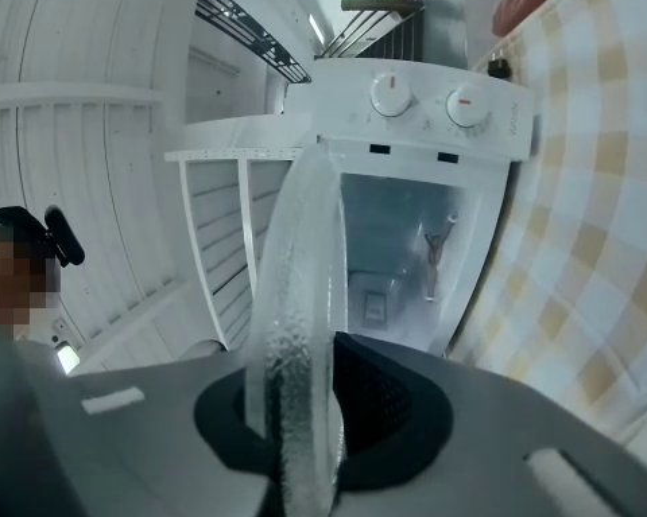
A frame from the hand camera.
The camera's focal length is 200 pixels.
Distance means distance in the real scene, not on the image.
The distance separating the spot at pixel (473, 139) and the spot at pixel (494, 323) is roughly 22.4 centimetres.
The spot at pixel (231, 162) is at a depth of 128.3 centimetres.
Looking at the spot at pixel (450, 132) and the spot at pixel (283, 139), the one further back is the spot at pixel (283, 139).
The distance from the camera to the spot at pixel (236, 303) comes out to 170.3 centimetres.
